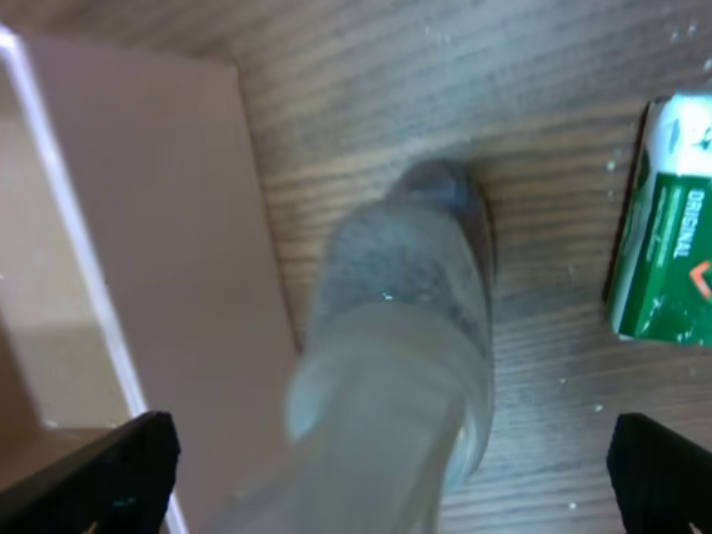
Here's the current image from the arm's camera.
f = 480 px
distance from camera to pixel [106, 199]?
13.9 centimetres.
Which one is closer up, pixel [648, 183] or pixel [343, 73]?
Pixel [648, 183].
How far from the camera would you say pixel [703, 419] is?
20.4 centimetres.
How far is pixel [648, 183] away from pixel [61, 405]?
33.9 centimetres.
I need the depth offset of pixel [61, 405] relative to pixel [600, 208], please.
11.6 centimetres.
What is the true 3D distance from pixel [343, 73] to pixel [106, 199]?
11.0 centimetres.
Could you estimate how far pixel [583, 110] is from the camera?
18.1 centimetres.
